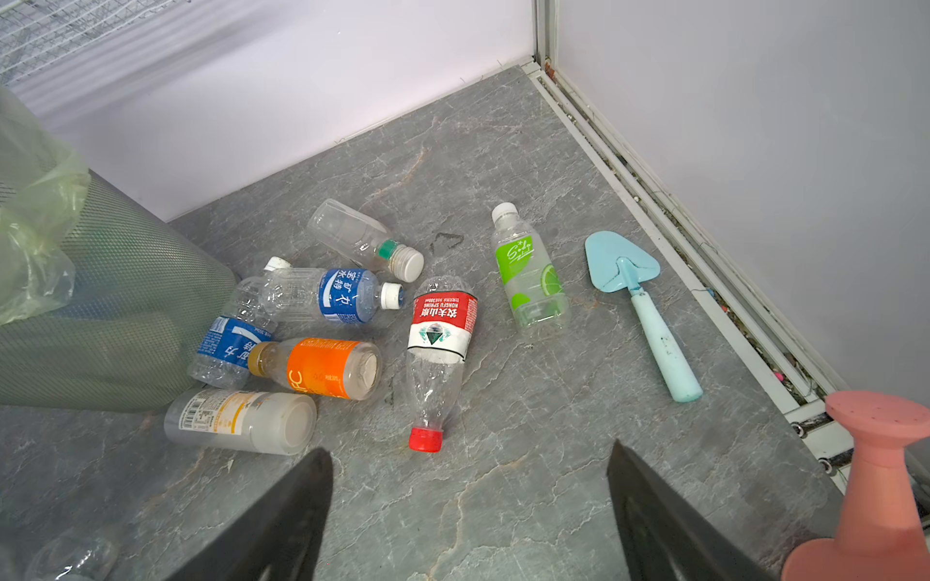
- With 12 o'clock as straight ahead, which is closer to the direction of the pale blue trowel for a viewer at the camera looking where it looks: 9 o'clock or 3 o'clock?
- 3 o'clock
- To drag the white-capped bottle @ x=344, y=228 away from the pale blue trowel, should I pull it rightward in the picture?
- no
